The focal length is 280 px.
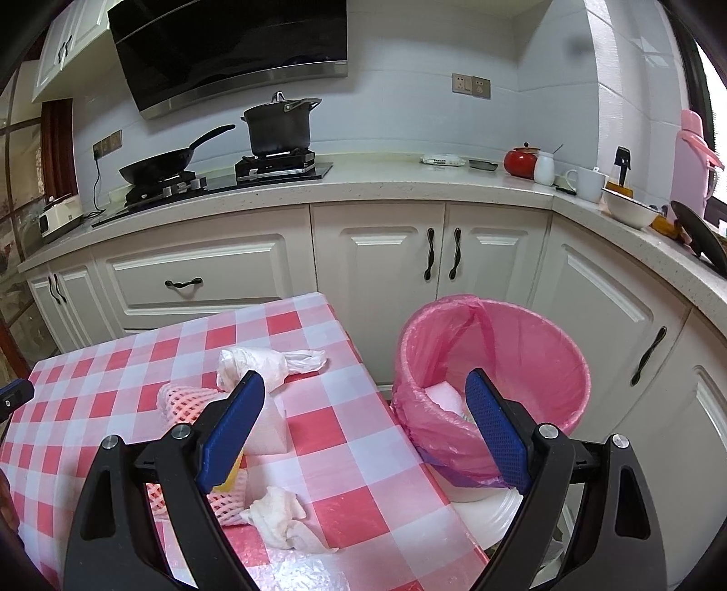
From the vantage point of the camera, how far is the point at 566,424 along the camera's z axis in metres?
0.192

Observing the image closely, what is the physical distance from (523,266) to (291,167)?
0.688m

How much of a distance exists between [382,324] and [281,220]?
1.204ft

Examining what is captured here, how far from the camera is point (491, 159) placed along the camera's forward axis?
102.6 centimetres

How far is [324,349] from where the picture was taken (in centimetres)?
41.0

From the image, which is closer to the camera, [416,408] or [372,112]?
[416,408]

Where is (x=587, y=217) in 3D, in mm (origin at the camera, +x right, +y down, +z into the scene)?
(460, -172, 427)

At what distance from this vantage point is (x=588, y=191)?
536mm

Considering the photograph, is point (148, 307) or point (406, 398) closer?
point (406, 398)

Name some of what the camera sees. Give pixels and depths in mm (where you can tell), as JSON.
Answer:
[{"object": "pink foam net ring", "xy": [182, 400]}, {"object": "crumpled tissue", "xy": [282, 509], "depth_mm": 176}, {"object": "crumpled white plastic bag", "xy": [268, 362], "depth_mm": 318}, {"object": "pink-lined bin", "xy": [491, 364], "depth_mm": 421}, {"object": "white foam block", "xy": [271, 428], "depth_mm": 236}]

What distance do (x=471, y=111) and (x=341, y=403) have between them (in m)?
1.184

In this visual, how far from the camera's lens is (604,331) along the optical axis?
42.5 centimetres

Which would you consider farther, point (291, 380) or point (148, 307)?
point (148, 307)

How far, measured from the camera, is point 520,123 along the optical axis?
2.970ft

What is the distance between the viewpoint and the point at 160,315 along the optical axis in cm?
68.0

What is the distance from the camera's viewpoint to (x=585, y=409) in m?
0.204

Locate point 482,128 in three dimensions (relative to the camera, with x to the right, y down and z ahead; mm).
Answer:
(495, -727, 953)

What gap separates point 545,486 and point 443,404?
275 mm
